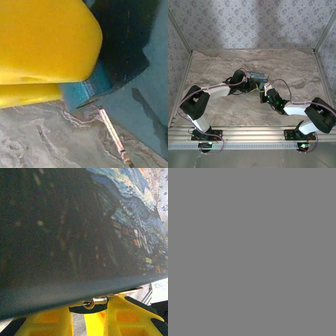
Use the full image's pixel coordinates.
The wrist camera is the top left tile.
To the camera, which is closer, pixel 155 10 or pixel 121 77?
pixel 155 10

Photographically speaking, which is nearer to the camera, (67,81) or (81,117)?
(67,81)

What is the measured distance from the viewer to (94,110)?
19.0 cm

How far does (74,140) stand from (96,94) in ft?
0.334

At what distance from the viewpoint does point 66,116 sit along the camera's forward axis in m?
0.196

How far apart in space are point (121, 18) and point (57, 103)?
120mm

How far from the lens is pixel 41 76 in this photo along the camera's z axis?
7.6cm

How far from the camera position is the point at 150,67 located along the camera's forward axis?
0.089 meters

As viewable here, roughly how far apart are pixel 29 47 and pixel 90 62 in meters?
0.020

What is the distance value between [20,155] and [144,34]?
0.132 m

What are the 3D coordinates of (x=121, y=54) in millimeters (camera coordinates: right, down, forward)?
(11, -9, 97)

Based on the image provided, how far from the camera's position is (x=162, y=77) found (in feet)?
0.284

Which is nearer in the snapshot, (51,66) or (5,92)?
(51,66)

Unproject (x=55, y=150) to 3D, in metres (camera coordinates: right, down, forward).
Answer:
(-0.015, 0.037, 0.187)

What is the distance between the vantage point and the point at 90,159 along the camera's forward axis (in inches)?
6.93

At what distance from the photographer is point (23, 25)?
0.070 metres

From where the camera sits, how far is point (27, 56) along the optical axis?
7.1 centimetres
